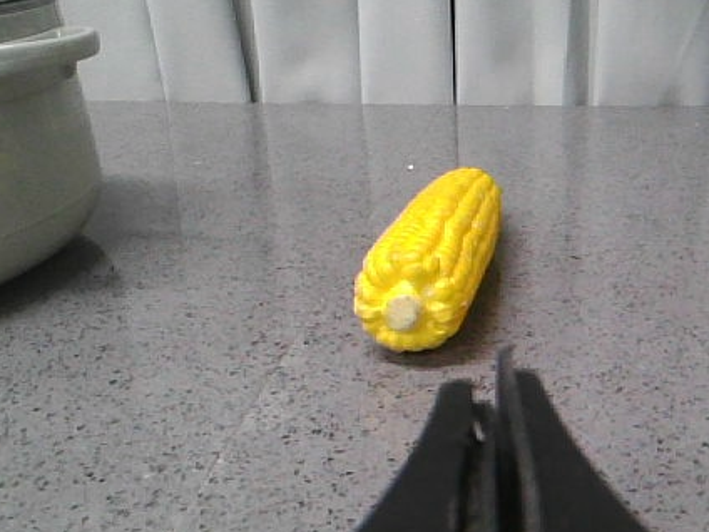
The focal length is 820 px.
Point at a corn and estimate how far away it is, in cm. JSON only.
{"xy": [423, 268], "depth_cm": 32.2}
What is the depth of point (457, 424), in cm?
9.7
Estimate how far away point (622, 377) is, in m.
0.33
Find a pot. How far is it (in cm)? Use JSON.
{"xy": [22, 159], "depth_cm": 38.4}
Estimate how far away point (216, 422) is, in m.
0.30
